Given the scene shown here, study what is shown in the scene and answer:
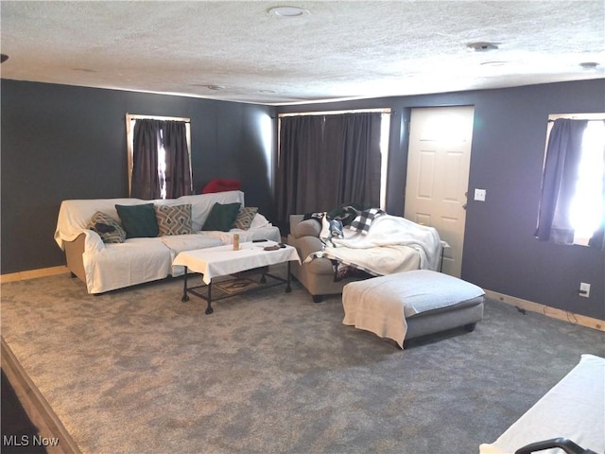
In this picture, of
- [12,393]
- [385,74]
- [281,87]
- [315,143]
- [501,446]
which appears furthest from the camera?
[315,143]

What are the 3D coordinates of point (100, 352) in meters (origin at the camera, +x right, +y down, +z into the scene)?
(-1.50, 0.93, 3.40)

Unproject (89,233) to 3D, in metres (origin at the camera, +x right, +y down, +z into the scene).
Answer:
(-2.17, 0.06, 4.67)

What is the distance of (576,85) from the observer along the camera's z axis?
4.05 metres

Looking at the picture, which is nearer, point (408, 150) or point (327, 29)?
point (327, 29)

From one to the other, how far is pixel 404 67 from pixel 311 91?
1.88 meters

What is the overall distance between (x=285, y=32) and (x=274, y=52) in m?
0.56

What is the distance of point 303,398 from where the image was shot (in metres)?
2.86

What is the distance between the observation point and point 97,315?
161 inches

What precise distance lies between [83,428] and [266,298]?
7.82 ft

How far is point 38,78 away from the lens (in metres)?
4.74

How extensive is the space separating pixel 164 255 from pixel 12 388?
2133mm

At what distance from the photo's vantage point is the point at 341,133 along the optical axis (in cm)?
612

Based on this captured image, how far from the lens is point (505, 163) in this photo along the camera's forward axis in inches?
182

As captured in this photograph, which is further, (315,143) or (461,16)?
(315,143)

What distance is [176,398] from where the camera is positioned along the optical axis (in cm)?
283

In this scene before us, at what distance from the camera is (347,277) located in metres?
4.66

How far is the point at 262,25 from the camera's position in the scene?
2320 mm

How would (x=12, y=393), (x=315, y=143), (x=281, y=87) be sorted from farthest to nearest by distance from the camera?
1. (x=315, y=143)
2. (x=281, y=87)
3. (x=12, y=393)

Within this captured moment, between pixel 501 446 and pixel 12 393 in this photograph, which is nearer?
pixel 501 446

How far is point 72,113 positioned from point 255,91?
2.10 m

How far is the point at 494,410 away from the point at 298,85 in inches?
136

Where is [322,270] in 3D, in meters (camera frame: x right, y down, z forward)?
(0.20, 0.43, 4.55)
